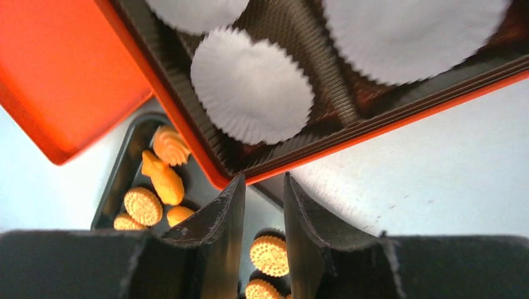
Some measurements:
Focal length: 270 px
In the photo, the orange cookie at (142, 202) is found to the left of the gripper.
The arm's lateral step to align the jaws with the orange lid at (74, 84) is 198 mm left.
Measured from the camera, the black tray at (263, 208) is 269 mm away.
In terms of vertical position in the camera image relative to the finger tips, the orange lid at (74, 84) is further up.
